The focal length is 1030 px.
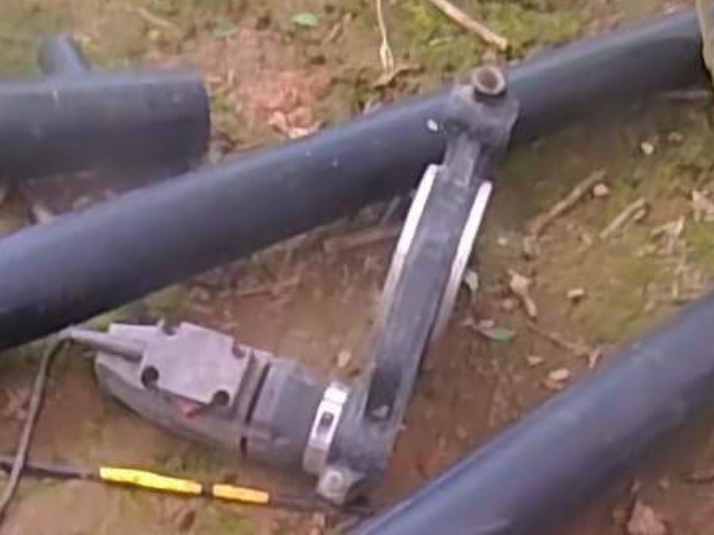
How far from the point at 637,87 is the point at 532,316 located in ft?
1.301

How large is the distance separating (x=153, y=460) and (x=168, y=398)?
10.0cm

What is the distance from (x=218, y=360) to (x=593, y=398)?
286 millimetres

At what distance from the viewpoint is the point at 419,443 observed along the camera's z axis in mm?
878

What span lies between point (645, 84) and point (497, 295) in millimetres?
405

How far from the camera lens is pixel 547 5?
1425mm

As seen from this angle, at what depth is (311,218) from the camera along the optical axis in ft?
3.256

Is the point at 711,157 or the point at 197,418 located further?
the point at 711,157

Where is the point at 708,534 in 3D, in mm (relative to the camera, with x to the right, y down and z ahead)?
(283, 215, 842)

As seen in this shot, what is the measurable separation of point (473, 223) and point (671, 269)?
0.343 meters

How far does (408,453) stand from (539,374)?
0.158 metres

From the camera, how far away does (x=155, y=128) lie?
1015mm

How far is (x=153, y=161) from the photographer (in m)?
1.027

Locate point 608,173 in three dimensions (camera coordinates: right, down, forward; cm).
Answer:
(28.3, -10.6, 117.6)

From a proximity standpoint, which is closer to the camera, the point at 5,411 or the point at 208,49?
the point at 5,411

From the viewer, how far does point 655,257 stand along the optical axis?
3.576ft

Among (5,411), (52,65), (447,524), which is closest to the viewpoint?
(447,524)

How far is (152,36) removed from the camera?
49.34 inches

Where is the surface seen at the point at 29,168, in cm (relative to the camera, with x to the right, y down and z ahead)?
(-31.6, -9.6, 98.5)

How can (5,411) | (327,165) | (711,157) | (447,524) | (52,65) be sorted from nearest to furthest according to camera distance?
(447,524), (5,411), (327,165), (52,65), (711,157)

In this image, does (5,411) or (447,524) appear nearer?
(447,524)

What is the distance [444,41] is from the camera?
4.332 feet

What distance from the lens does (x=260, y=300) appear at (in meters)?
0.963
